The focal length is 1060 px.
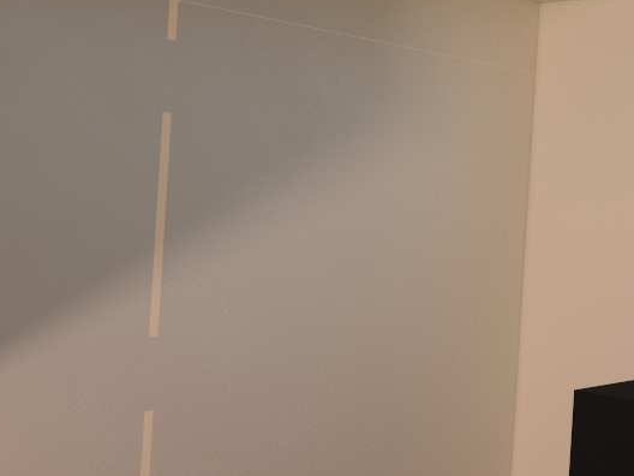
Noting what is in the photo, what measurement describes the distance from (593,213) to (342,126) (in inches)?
39.9

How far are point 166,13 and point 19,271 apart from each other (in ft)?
2.43

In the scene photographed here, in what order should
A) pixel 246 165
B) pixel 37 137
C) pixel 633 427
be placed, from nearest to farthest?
pixel 633 427 < pixel 37 137 < pixel 246 165

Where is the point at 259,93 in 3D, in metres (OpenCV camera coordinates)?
(-0.16, -0.40, 2.92)

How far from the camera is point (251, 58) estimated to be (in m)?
2.89

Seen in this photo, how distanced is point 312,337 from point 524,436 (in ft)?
3.65

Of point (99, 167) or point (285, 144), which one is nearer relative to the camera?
point (99, 167)

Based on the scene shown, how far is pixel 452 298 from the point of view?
3.54 meters

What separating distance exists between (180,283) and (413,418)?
1.06 m

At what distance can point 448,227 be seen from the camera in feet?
11.5

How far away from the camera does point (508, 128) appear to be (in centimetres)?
369

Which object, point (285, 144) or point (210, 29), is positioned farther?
point (285, 144)

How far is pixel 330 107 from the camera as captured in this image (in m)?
3.11

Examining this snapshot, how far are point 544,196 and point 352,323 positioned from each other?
0.96 metres

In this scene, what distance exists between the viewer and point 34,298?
8.23ft

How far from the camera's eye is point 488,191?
143 inches

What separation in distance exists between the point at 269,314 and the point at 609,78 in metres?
1.47

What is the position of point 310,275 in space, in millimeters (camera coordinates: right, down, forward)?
(-18, 109, 3096)

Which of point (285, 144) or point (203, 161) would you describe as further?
point (285, 144)

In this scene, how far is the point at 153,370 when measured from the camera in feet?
9.03

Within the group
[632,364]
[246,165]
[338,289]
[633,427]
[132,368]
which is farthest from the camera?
[632,364]

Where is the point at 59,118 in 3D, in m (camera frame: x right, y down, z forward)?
(-0.60, -0.28, 2.52)

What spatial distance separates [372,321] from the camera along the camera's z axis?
3.29m
